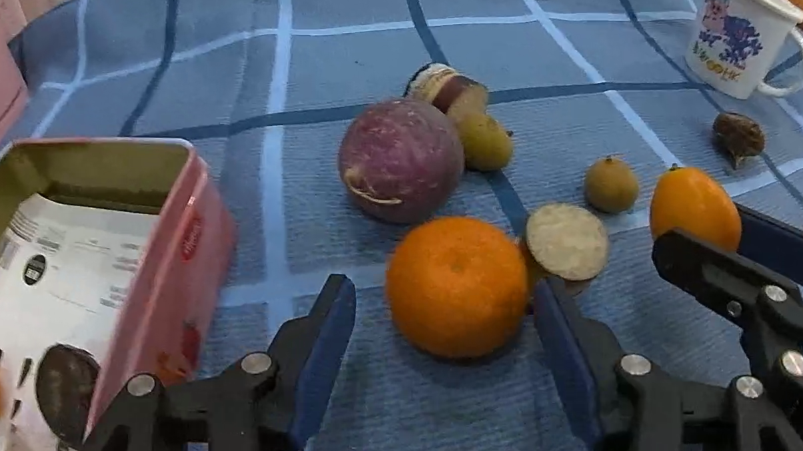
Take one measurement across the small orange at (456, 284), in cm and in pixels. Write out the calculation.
Actual span: about 4.5 cm
Endpoints: (456, 217), (456, 358)
Apparent span = 358 - 217 = 141 px
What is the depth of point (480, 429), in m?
0.115
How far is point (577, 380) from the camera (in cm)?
7.6
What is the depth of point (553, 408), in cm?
12.2
